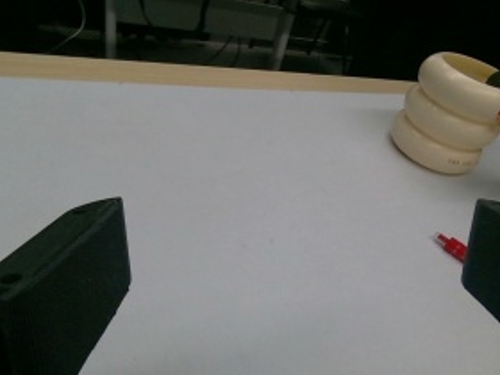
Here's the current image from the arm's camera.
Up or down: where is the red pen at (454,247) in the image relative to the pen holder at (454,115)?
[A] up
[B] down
B
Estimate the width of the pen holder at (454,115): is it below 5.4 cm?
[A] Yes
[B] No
B
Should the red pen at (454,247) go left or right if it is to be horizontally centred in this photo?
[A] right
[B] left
B
